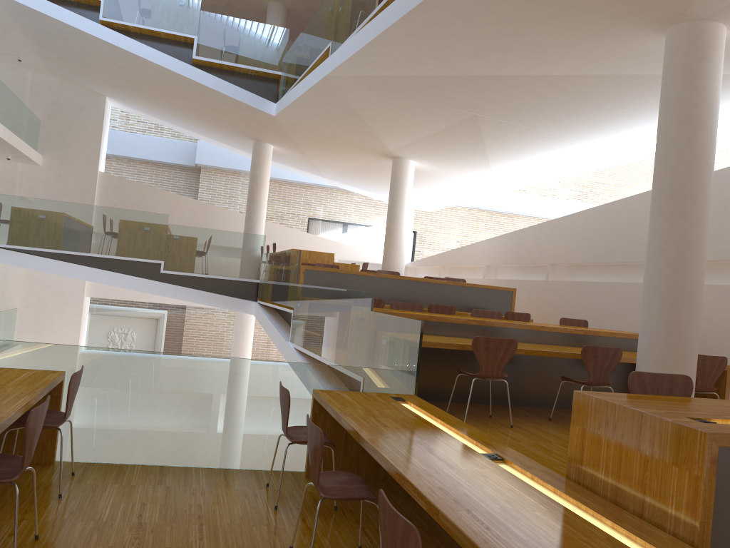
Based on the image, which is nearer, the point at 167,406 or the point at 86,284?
the point at 167,406

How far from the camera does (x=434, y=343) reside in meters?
5.03

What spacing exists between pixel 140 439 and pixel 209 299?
6.41 meters

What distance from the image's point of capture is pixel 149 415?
4286 millimetres

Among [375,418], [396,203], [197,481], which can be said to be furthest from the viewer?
[396,203]

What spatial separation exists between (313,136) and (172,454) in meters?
8.25

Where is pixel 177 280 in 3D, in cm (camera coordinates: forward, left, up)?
(1066, 316, -11)

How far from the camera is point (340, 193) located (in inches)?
629

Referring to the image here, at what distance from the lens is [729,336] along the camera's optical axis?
645 cm

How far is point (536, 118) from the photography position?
8.04 m

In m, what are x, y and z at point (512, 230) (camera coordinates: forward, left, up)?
(11.33, -2.64, 0.77)

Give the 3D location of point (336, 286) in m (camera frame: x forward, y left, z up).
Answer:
(8.51, 0.38, -0.17)

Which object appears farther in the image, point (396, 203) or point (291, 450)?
point (396, 203)

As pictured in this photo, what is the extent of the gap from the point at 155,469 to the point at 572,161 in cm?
778

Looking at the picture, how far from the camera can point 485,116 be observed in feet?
27.2

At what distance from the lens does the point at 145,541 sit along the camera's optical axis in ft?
10.2

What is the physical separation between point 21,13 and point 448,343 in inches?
373

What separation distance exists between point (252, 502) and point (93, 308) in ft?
39.4

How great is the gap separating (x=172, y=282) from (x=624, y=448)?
363 inches

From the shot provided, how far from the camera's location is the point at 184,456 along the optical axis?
4.33 meters

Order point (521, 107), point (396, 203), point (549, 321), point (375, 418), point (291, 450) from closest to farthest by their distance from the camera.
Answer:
point (375, 418) < point (291, 450) < point (521, 107) < point (549, 321) < point (396, 203)

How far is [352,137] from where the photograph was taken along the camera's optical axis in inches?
434

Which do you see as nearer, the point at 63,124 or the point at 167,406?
the point at 167,406
